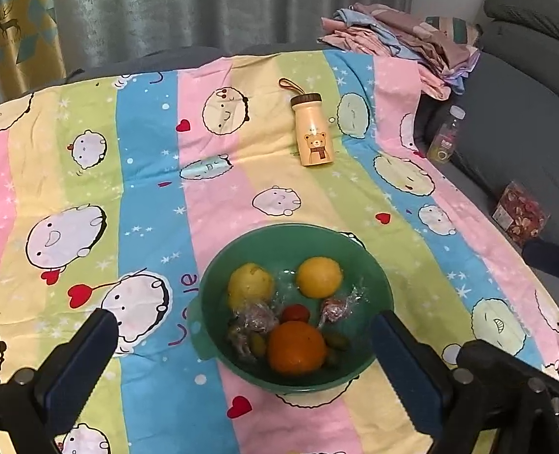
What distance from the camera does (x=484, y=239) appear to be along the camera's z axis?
51.0cm

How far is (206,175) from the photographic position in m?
0.564

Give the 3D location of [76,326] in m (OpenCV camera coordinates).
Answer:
(-0.265, 0.134, 0.316)

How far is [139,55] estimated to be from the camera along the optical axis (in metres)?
0.758

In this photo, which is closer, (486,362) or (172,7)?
(486,362)

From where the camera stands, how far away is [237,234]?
17.72 inches

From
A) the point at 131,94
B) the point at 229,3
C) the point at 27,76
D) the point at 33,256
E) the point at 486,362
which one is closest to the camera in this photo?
the point at 486,362

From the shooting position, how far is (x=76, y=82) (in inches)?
18.67

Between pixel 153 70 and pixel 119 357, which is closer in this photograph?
pixel 119 357

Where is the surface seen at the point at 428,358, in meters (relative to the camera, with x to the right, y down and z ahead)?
(0.047, 0.040, 0.079)

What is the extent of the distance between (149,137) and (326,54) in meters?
0.436

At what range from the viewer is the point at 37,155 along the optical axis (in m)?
0.430

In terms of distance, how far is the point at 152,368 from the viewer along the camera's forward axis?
0.298 meters

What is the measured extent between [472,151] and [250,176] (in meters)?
0.565

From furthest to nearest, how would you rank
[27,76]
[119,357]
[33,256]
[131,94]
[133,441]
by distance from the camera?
[27,76]
[131,94]
[33,256]
[119,357]
[133,441]

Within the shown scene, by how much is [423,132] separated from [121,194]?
793 millimetres

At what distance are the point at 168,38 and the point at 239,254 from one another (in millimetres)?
787

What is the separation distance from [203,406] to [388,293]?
23.3cm

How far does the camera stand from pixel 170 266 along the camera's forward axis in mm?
405

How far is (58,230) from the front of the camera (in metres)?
0.428

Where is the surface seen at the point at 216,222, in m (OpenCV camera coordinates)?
(-0.097, -0.007, 0.460)

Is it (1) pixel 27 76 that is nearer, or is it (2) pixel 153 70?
(2) pixel 153 70

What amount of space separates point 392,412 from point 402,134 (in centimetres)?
65.3
